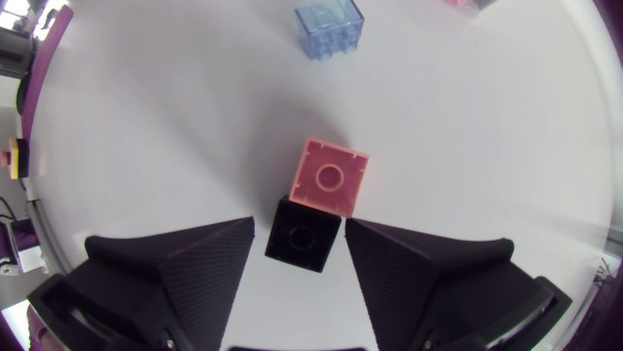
I'm wondering whether the pink brick at <332, 165> is less wide than 2 centimeters.
No.

How far does the pink brick at <332, 165> lie from the point of view of this shot?
10.6 centimeters.

